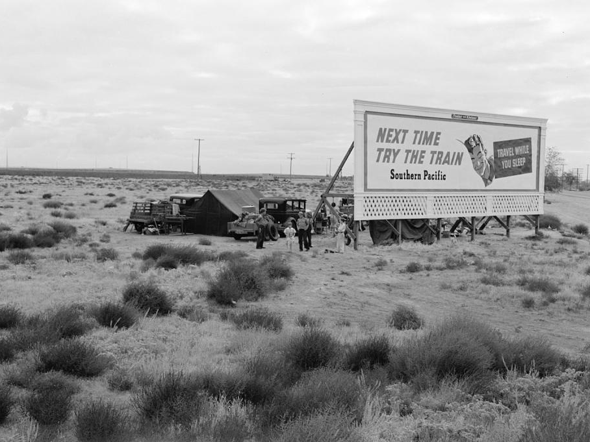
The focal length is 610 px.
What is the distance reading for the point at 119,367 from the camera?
8188mm

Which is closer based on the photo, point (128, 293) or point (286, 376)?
point (286, 376)

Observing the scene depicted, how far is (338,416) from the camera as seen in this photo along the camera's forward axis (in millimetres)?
5844

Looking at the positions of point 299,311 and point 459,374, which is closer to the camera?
point 459,374

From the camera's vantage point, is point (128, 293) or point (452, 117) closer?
point (128, 293)

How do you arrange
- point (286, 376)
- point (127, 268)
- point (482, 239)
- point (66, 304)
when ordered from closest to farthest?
point (286, 376) < point (66, 304) < point (127, 268) < point (482, 239)

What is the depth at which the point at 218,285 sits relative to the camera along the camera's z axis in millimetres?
13594

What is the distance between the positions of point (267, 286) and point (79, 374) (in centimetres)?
732

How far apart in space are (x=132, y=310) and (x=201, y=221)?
19433 millimetres

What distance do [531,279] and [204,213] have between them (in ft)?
58.2

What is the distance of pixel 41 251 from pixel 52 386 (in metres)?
15.3

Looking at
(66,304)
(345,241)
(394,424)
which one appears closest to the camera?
(394,424)

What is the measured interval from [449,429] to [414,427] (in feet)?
1.15

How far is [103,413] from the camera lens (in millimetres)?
6059

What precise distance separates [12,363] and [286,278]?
9287 mm

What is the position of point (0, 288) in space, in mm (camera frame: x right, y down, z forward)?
(-6528, 1497, 13438)

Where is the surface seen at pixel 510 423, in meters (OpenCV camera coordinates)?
(2.18, 2.05, 6.15)

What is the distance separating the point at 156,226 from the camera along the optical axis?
96.3 ft

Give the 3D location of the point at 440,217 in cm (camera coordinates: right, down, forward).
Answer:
(659, -15, 2753)

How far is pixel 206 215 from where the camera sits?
98.9 ft

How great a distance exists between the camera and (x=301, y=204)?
1220 inches

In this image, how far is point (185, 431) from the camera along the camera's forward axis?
5953mm

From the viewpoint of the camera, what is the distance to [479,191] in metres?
29.0
